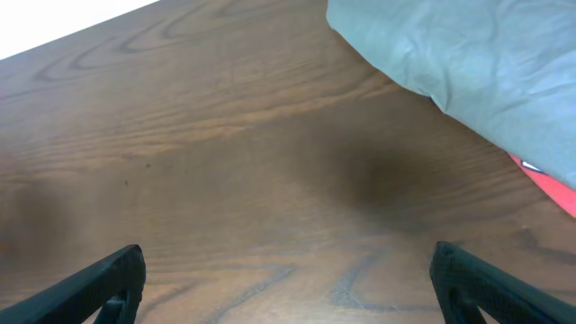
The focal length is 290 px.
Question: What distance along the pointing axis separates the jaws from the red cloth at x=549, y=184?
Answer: about 6.2 inches

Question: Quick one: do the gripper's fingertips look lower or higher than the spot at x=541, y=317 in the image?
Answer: higher

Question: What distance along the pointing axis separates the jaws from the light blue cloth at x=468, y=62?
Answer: about 9.6 inches

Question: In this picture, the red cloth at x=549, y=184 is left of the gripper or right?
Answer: right

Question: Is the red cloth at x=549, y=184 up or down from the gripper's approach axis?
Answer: down

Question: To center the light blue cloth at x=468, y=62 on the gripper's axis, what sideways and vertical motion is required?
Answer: right by 7.4 inches, up by 1.5 inches

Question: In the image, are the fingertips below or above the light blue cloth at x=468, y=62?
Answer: below

